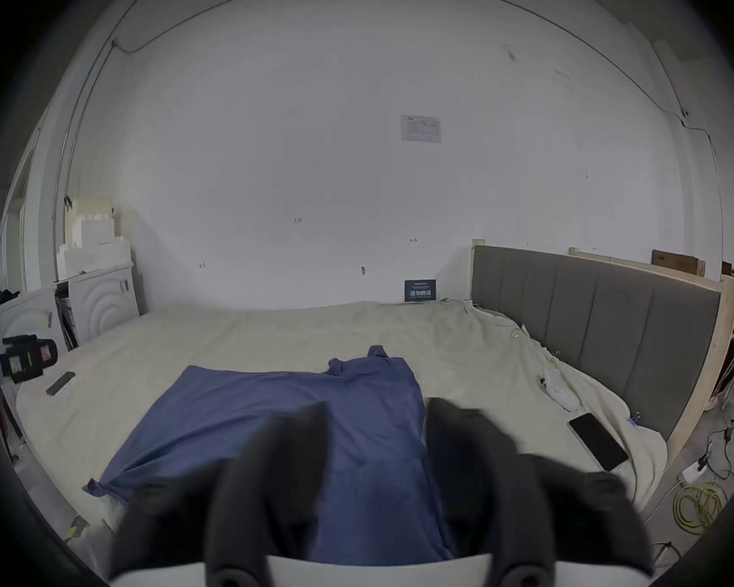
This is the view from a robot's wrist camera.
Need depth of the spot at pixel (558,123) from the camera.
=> ~1.040m
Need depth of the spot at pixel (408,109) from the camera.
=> ~1.075m
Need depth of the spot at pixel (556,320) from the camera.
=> ~0.543m
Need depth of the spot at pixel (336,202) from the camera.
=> ~1.198m
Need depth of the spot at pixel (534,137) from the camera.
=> ~1.088m
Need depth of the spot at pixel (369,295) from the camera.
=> ~1.309m
